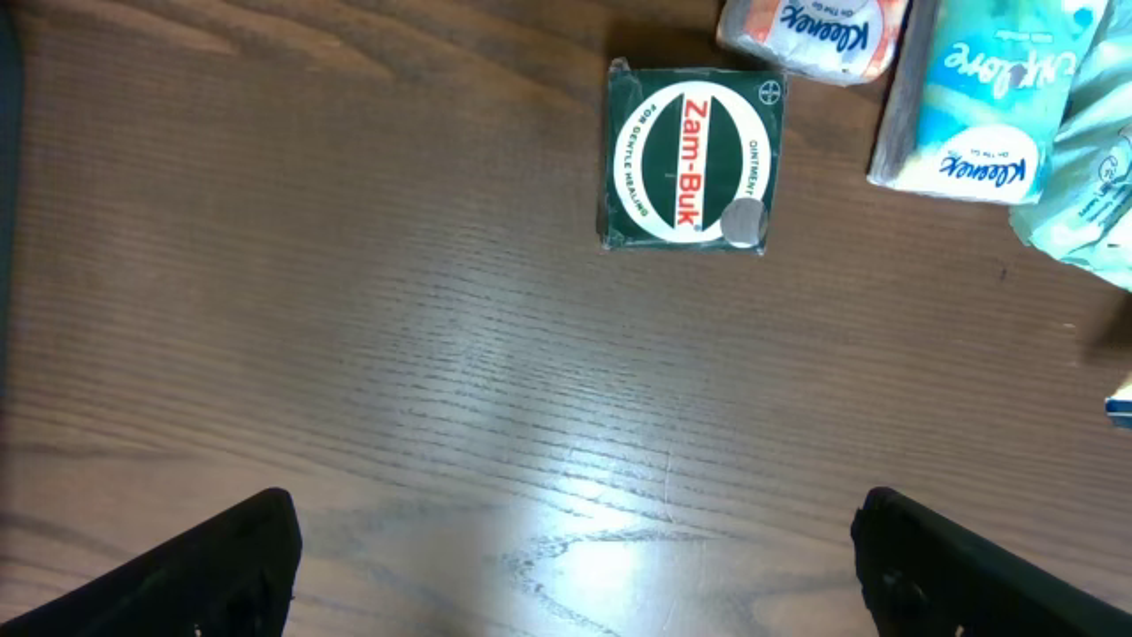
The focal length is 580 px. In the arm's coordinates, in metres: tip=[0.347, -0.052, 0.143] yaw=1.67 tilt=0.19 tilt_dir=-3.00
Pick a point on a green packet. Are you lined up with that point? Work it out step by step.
Green packet: pixel (694, 142)
Going straight down, the gripper lands at: (572, 306)
Error right in the picture ≈ 0.043 m
Error up in the picture ≈ 0.066 m
Picture right, in the arm's axes = (cos(yaw), sin(yaw)) = (cos(1.67), sin(1.67)) = (-0.099, 0.995)
Picture up, in the arm's axes = (-sin(yaw), cos(yaw)) = (-0.995, -0.099)
Move = error right × picture right + error up × picture up = 0.043 × (-0.099, 0.995) + 0.066 × (-0.995, -0.099) = (-0.070, 0.036) m
New position = tip + move = (0.347, -0.052) + (-0.070, 0.036) = (0.277, -0.016) m
Distance to move = √((-0.070)² + 0.036²) = 0.079 m
Lined up (within 0.02 m)? 0.079 ≥ 0.02, so no
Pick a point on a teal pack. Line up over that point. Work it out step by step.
Teal pack: pixel (1074, 223)
Going straight down, the gripper lands at: (572, 306)
Error right in the picture ≈ 0.176 m
Error up in the picture ≈ 0.040 m
Picture right, in the arm's axes = (cos(yaw), sin(yaw)) = (cos(1.67), sin(1.67)) = (-0.099, 0.995)
Picture up, in the arm's axes = (-sin(yaw), cos(yaw)) = (-0.995, -0.099)
Move = error right × picture right + error up × picture up = 0.176 × (-0.099, 0.995) + 0.040 × (-0.995, -0.099) = (-0.057, 0.171) m
New position = tip + move = (0.347, -0.052) + (-0.057, 0.171) = (0.290, 0.119) m
Distance to move = √((-0.057)² + 0.171²) = 0.180 m
Lined up already (within 0.02 m)? 0.180 ≥ 0.02, so no
